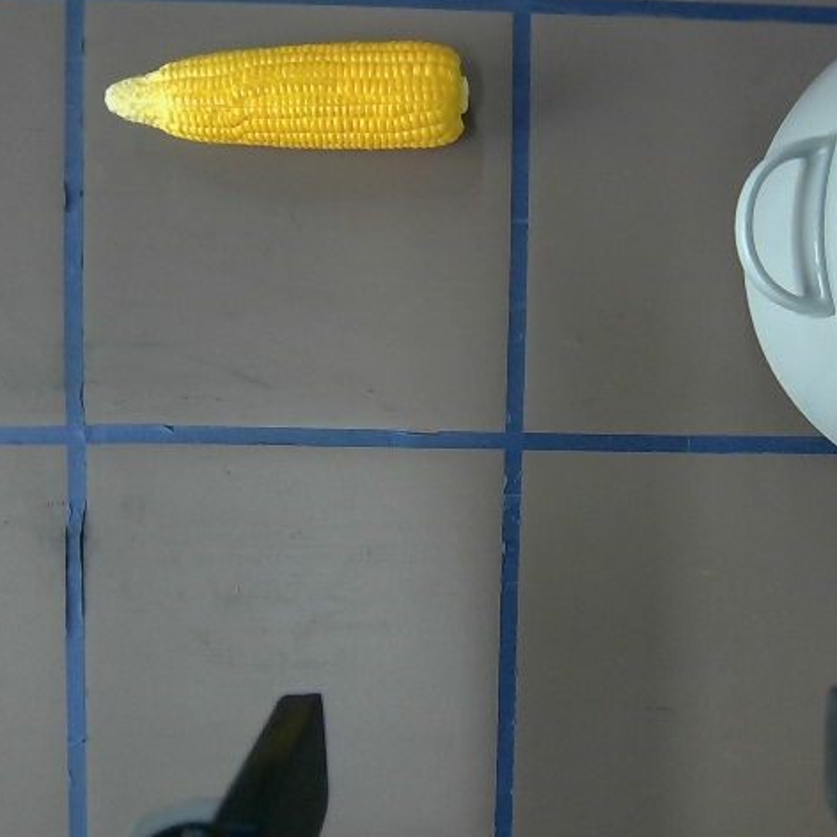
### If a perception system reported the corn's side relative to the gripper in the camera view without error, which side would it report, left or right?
left

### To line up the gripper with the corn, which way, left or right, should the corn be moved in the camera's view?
right

